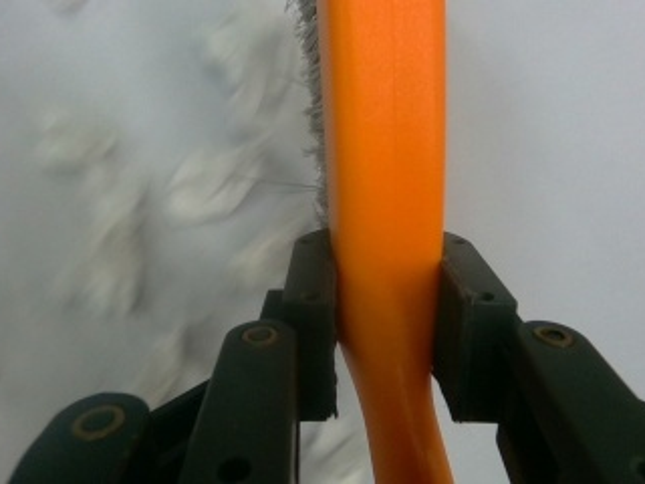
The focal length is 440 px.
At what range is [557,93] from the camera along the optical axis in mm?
208

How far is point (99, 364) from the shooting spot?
17.2cm

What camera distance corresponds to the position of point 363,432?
7.09 inches

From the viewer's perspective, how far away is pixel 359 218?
0.276ft

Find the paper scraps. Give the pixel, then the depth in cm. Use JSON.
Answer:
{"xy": [115, 255], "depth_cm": 17.3}

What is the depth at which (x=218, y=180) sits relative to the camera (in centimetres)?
18.4

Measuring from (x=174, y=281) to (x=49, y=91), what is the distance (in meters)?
0.093

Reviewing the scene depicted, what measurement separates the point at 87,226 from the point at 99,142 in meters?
0.035

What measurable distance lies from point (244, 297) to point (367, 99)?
0.120m

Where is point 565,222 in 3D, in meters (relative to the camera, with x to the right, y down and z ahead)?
(0.115, -0.009, 0.201)

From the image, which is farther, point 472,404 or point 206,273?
point 206,273

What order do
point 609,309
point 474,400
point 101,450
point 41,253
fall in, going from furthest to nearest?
point 609,309
point 41,253
point 474,400
point 101,450

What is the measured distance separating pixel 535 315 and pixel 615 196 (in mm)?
73

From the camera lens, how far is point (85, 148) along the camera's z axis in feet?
0.590

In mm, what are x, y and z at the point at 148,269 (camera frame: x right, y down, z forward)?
(-69, 11, 177)

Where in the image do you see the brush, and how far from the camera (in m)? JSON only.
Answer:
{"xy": [381, 152], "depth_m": 0.081}

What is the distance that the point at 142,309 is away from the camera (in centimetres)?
17.5

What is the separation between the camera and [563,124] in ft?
0.678

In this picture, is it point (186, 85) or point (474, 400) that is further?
point (186, 85)
